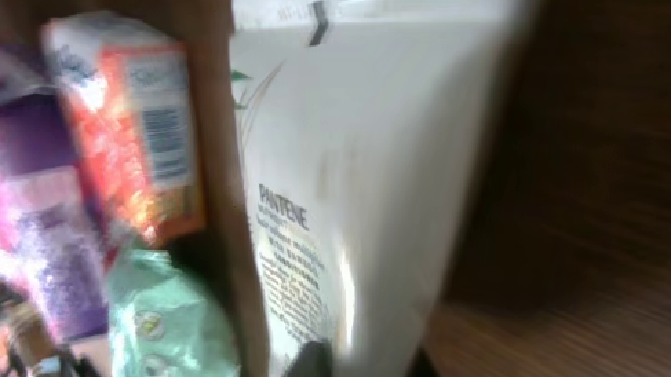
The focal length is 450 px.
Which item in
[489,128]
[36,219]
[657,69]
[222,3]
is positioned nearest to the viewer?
[657,69]

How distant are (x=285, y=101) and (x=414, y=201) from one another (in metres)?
0.036

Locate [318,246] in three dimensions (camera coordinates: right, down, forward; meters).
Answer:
(-0.003, 0.011, 0.086)

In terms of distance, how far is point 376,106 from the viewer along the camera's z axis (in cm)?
7.6

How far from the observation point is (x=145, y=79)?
0.142 meters

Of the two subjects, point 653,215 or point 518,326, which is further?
point 518,326

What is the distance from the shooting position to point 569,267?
77mm

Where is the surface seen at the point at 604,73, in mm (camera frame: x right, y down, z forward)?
(40, -17, 64)

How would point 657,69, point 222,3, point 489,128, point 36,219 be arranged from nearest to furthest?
point 657,69, point 489,128, point 222,3, point 36,219

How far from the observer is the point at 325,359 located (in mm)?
82

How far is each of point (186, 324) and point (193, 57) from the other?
3.75 inches

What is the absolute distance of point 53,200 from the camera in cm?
19.1

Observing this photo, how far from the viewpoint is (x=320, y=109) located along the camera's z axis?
0.085 metres

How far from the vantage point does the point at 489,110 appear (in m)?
0.079

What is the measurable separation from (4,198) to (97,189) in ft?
0.108

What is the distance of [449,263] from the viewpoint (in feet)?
0.318

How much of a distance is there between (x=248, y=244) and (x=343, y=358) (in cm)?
9.1

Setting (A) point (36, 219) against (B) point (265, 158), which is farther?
(A) point (36, 219)

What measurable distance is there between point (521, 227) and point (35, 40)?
0.998 ft

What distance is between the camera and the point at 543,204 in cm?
7.7

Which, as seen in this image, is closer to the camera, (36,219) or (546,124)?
(546,124)

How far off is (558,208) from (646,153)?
1.7cm

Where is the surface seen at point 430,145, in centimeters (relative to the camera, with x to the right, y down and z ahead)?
(1.5, -0.7, 7.2)
